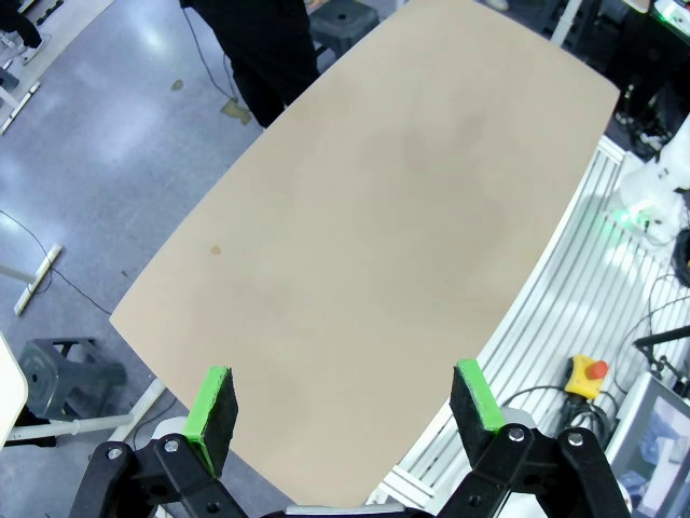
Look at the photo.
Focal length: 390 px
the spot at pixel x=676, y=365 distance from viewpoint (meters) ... 0.71
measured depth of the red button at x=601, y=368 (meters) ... 0.64
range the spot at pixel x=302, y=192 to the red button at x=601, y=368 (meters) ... 0.69
